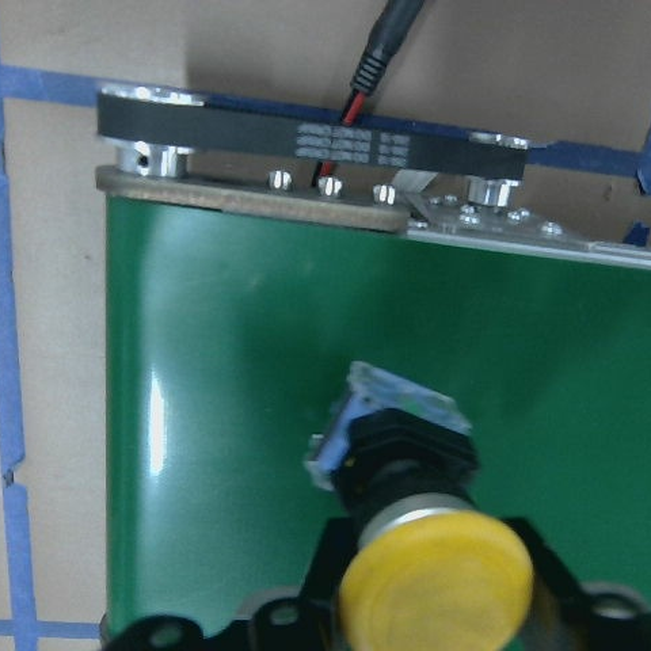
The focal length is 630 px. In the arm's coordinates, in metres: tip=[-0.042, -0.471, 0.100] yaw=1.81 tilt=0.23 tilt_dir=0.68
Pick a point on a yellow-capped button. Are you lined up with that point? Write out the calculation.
Yellow-capped button: pixel (444, 582)
Going straight down, the gripper lands at: (425, 553)
Offset right in the picture ≈ 0.000 m
Offset up in the picture ≈ 0.016 m, after correcting for the viewing angle (in raw pixels, the point is below the landing spot)
Picture right, in the arm's axes = (cos(yaw), sin(yaw)) = (cos(1.81), sin(1.81)) = (-0.237, 0.972)
Picture up, in the arm's axes = (-sin(yaw), cos(yaw)) = (-0.972, -0.237)
Move = offset right * picture right + offset up * picture up = 0.000 * (-0.237, 0.972) + 0.016 * (-0.972, -0.237) = (-0.016, -0.004) m
Target = tip + move = (-0.042, -0.471) + (-0.016, -0.004) = (-0.058, -0.475) m
Length of the move = sqrt((-0.016)^2 + (-0.004)^2) = 0.016 m
Lined up (within 0.02 m)? 0.016 < 0.02, so yes
